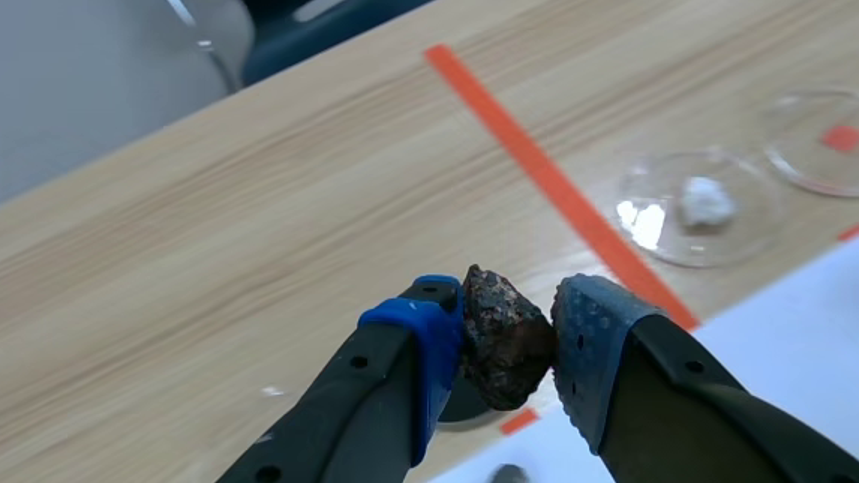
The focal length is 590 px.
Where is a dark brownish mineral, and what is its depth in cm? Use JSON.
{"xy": [508, 338], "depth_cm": 12.9}
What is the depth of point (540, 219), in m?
0.368
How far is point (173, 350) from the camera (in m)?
0.363
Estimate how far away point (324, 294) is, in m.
0.366
